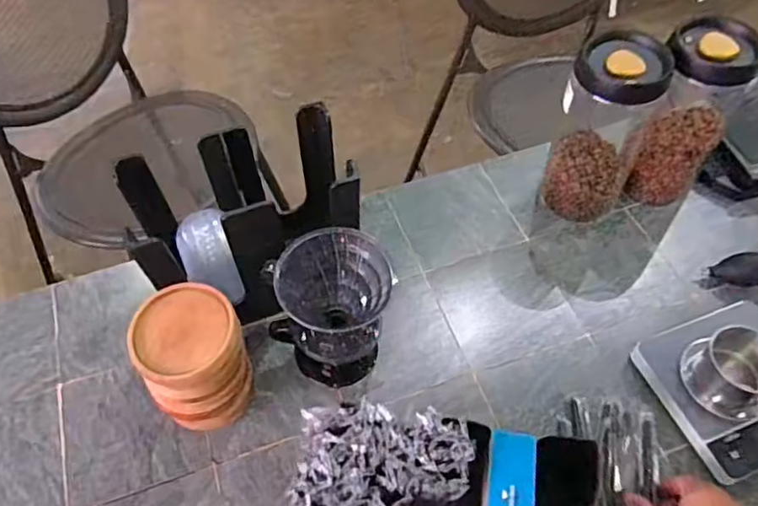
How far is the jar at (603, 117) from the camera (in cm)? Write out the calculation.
Edges: (638, 30), (570, 221)
Physical size ≈ 24.8 cm
Size in the image = √((638 - 570)² + (221 - 30)²) = 203 px
Focal length ≈ 600 px
Depth = focal length · physical size / size in the image = 600 · 24.8 / 203 = 73.3 cm
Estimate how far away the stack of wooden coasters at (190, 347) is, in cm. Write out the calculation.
Edges: (191, 282), (192, 430)
Physical size ≈ 15.0 cm
Size in the image = √((192 - 191)² + (430 - 282)²) = 148 px
Depth = focal length · physical size / size in the image = 600 · 15.0 / 148 = 60.8 cm
